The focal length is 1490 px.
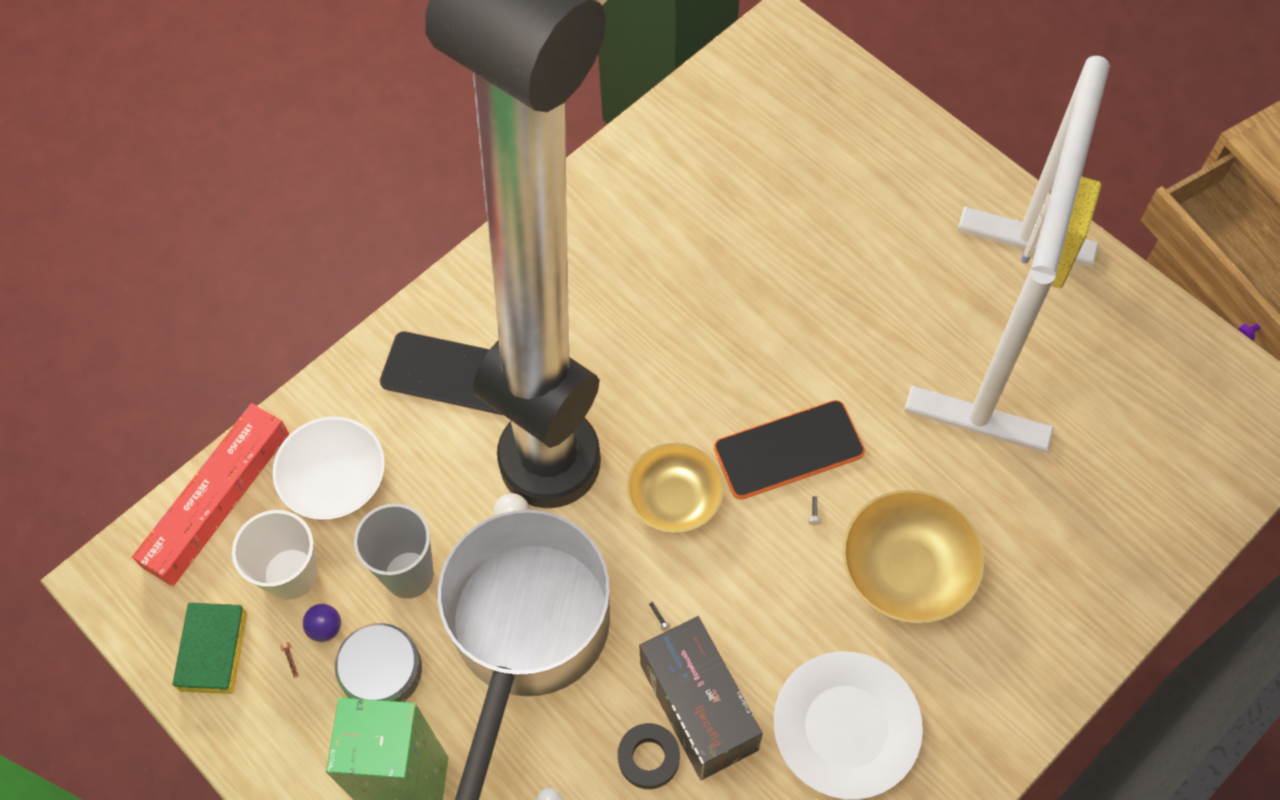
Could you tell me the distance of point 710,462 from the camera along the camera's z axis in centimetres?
160.1

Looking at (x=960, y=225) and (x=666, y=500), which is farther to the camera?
(x=960, y=225)

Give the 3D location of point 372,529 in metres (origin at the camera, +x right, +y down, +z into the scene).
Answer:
(-0.272, 0.132, 1.512)

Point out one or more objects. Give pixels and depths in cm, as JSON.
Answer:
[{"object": "plate", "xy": [848, 725], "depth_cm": 149.7}, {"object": "sponge", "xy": [210, 648], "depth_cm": 152.1}]

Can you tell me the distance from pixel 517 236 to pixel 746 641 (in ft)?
1.83

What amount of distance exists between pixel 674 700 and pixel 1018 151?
5.726 feet

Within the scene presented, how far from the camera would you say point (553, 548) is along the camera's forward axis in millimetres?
1584

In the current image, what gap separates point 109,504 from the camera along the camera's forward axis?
2.56 m

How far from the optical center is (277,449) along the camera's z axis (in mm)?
1643

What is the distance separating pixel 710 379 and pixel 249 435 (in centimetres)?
51.1

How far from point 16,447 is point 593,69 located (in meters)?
1.29

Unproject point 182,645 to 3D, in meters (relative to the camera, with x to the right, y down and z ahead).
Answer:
(-0.469, 0.252, 1.523)

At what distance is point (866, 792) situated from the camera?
57.35 inches

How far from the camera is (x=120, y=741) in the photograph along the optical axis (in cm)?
237.9

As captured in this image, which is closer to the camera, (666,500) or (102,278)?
(666,500)

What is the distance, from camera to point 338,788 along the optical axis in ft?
4.86

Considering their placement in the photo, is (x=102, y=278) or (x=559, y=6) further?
(x=102, y=278)

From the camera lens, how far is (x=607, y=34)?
2631 millimetres
